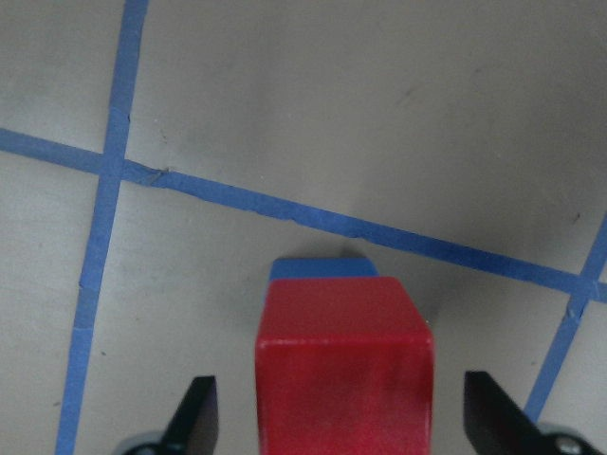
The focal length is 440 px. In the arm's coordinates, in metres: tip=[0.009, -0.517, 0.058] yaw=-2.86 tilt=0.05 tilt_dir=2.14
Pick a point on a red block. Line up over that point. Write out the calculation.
Red block: at (344, 366)
Spot straight below the gripper: (337, 386)
Gap right in the image: about -0.001 m
Gap up in the image: about 0.025 m
Image right, in the arm's axes = (cos(yaw), sin(yaw)) = (cos(-2.86), sin(-2.86)) = (-0.961, -0.278)
Image up, in the arm's axes = (-sin(yaw), cos(yaw)) = (0.278, -0.961)
Move = gap right * image right + gap up * image up = -0.001 * (-0.961, -0.278) + 0.025 * (0.278, -0.961) = (0.008, -0.024) m
New position = tip + move = (0.009, -0.517) + (0.008, -0.024) = (0.017, -0.541) m
Distance to move = sqrt(0.008^2 + (-0.024)^2) = 0.025 m
Lined up already (within 0.02 m)? 0.025 >= 0.02, so no
